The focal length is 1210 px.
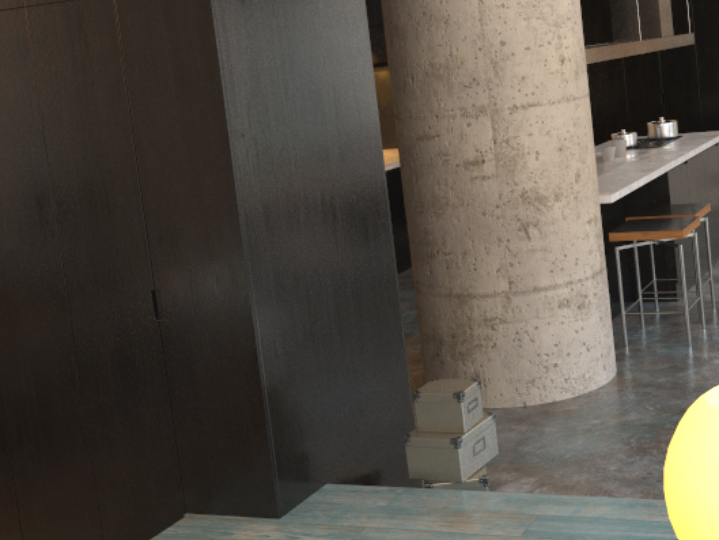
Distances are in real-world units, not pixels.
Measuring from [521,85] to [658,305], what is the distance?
268cm

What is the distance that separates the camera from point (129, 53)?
3.89 meters

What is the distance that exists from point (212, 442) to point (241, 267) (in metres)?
0.61

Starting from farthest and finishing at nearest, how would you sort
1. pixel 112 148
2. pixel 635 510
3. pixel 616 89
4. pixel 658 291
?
pixel 616 89
pixel 658 291
pixel 112 148
pixel 635 510

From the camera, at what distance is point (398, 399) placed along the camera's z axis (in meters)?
4.74

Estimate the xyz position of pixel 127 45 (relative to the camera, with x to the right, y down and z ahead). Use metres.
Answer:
(-0.74, -0.72, 3.89)

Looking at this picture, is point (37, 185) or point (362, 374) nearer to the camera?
point (37, 185)

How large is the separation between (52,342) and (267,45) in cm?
127

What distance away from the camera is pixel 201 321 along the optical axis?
398cm

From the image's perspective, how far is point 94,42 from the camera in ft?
13.0

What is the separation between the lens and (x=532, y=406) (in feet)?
20.6

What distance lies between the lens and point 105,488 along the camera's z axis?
432 centimetres

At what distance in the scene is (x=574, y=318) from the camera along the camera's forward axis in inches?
248

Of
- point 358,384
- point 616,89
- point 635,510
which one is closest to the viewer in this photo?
point 635,510

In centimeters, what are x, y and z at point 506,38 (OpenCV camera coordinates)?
(74, -116, 598)

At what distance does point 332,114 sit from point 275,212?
526 mm

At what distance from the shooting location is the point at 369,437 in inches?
178

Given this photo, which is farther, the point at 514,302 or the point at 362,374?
the point at 514,302

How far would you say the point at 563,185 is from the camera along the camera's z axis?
6.18 m

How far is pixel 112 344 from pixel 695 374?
11.4 feet

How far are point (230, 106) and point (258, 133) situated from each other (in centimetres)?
17

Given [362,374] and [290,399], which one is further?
[362,374]

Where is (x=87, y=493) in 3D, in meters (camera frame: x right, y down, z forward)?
(-0.93, 0.76, 4.36)
